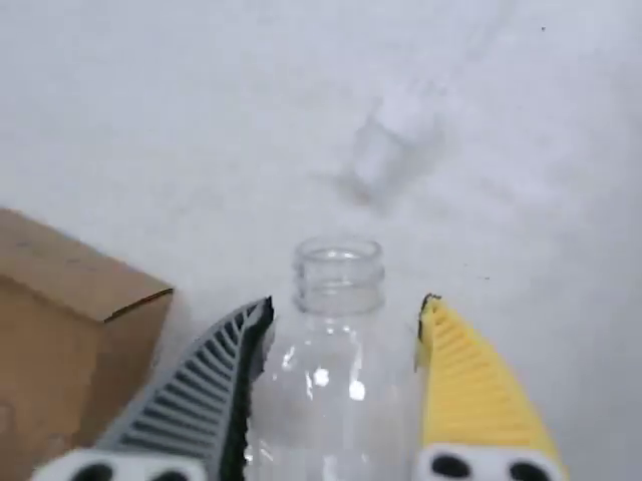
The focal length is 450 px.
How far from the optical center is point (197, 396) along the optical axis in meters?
0.090

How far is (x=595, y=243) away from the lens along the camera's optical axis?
0.191 m

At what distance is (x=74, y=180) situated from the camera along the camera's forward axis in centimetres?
22.7

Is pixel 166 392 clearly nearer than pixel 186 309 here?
Yes

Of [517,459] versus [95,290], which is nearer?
[517,459]

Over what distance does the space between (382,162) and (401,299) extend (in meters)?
0.062

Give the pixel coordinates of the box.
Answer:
[60,311]

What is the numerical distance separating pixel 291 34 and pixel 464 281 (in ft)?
0.435

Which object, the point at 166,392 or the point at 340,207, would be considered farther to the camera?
the point at 340,207

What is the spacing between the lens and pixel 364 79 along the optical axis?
7.71 inches

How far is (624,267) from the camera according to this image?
0.190 metres

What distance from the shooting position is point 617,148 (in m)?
0.185

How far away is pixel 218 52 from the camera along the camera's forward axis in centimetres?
20.5

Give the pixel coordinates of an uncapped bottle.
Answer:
(340, 377)

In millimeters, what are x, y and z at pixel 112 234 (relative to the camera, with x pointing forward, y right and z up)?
(227, -104, 4)

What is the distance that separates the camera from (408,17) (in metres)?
0.190

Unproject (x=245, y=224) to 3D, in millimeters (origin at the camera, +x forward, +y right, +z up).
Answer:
(215, -36, 8)

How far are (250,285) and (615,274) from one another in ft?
0.526

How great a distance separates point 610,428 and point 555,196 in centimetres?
10.5
